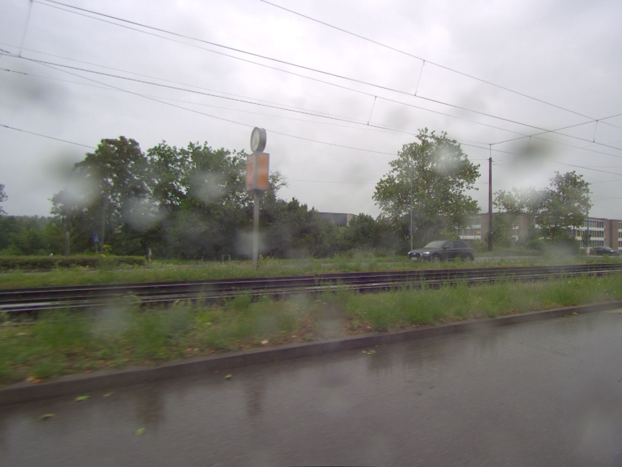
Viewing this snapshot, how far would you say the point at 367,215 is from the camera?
161ft

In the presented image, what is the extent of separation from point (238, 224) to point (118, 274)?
26836 mm

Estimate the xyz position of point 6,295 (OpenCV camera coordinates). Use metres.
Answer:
(-7.31, 1.43, 9.68)

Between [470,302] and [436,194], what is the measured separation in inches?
1392

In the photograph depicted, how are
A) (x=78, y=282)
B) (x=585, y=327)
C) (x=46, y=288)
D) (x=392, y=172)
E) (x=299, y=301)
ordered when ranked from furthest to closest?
(x=392, y=172), (x=78, y=282), (x=46, y=288), (x=585, y=327), (x=299, y=301)

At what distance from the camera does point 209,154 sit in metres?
40.0

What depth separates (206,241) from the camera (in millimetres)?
37519

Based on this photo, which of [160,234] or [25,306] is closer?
[25,306]

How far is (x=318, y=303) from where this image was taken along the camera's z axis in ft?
21.7

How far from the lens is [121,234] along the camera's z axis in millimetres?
37352

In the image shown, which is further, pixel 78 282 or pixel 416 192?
pixel 416 192

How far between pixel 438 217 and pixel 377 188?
7.75m

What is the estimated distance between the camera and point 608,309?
770 centimetres

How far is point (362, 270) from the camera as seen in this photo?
15.3 m

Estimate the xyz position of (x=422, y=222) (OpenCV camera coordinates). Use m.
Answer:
(11.79, -1.13, 39.74)

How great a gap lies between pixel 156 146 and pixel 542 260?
117 ft

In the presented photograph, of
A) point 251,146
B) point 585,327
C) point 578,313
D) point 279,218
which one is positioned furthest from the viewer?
point 279,218

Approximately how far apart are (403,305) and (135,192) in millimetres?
36960

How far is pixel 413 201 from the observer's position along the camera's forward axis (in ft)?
128

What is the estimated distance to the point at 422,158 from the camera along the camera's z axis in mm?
42893

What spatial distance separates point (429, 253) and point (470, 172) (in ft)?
78.5

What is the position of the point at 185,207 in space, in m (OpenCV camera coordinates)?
(-12.04, -2.38, 37.75)

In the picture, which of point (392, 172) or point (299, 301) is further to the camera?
point (392, 172)
